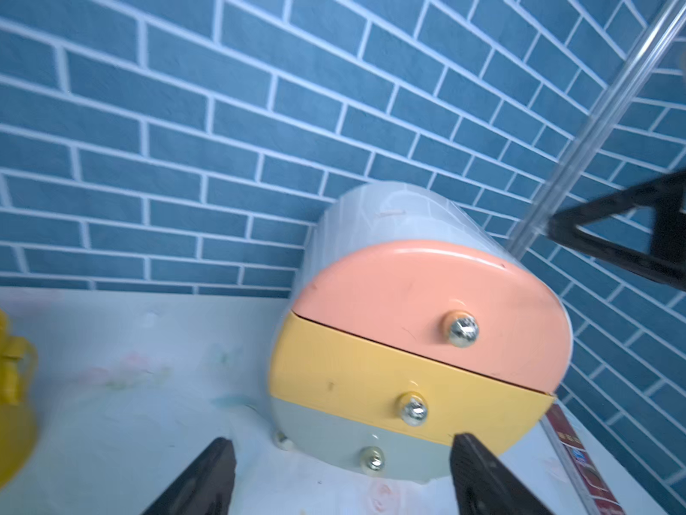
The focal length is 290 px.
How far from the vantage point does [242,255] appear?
0.447m

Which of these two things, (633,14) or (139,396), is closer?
(139,396)

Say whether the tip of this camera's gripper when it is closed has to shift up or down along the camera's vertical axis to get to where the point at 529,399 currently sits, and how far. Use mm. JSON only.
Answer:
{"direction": "down", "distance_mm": 44}

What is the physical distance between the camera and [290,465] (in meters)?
0.279

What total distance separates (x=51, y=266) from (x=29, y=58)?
0.702 ft

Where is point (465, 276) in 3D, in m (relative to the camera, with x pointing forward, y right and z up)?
(0.165, 0.070, -0.011)

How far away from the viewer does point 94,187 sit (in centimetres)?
33.2

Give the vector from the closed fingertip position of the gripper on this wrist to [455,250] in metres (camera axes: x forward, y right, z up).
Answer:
(0.065, 0.061, 0.059)

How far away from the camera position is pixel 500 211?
2.071 ft

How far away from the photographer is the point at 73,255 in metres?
0.359

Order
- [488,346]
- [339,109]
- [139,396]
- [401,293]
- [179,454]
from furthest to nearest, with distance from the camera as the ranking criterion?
[339,109]
[139,396]
[179,454]
[488,346]
[401,293]

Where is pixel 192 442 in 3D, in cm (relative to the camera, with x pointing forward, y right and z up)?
(26.8, -14.5, -16.7)

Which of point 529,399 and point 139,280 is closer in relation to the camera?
point 529,399

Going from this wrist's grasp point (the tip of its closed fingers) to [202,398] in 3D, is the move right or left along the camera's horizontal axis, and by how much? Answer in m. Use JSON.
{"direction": "left", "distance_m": 0.154}

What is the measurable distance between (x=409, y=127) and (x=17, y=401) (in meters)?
0.495

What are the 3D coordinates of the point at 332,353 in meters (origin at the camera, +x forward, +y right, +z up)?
(0.199, -0.007, -0.064)

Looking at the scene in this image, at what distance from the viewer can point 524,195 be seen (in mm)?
631

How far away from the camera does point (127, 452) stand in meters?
0.245

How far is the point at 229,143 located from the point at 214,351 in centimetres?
24.2

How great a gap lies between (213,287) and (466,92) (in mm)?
479

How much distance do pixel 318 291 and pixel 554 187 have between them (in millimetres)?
658

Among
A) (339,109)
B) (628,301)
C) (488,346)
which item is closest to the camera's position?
(488,346)

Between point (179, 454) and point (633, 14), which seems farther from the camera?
point (633, 14)

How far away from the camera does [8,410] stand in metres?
0.198

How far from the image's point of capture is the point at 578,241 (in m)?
0.147

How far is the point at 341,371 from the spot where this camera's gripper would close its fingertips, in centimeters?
11.6

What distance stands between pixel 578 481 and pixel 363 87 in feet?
1.883
